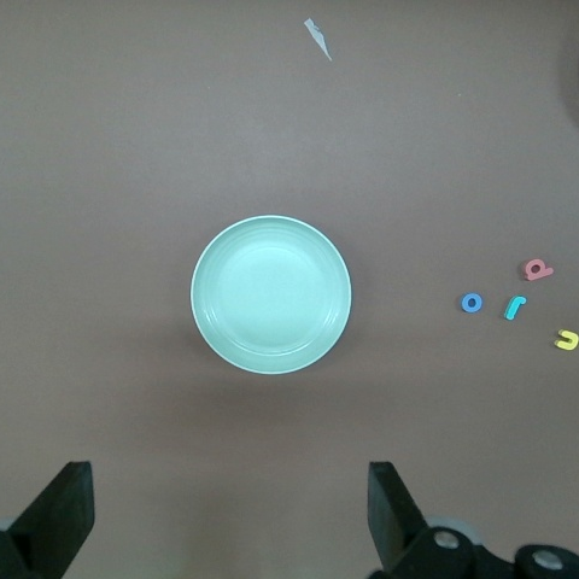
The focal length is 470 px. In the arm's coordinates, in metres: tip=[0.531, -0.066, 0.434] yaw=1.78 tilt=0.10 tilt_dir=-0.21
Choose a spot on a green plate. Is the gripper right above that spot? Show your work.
Green plate: pixel (270, 284)
Going straight down, the gripper lands at: (268, 282)
Offset right in the image ≈ 0.003 m
Offset up in the image ≈ -0.003 m
Image right, in the arm's axes = (cos(yaw), sin(yaw)) = (cos(1.78), sin(1.78)) = (-0.208, 0.978)
Image up, in the arm's axes = (-sin(yaw), cos(yaw)) = (-0.978, -0.208)
Move = offset right * image right + offset up * image up = 0.003 * (-0.208, 0.978) + (-0.003) * (-0.978, -0.208) = (0.002, 0.004) m
Target = tip + move = (0.531, -0.066) + (0.002, 0.004) = (0.533, -0.062) m
Distance to move = sqrt(0.002^2 + 0.004^2) = 0.004 m
Lined up (within 0.02 m)? 0.004 < 0.02, so yes
